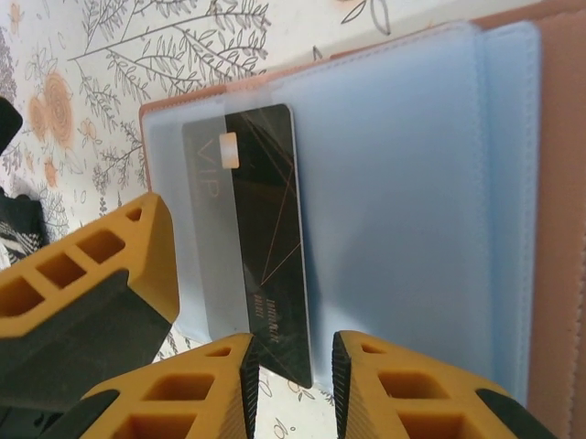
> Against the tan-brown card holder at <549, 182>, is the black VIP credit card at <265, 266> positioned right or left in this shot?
left
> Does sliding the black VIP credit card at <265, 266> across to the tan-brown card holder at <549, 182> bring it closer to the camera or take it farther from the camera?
closer
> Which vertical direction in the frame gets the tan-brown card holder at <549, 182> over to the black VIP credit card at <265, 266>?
down
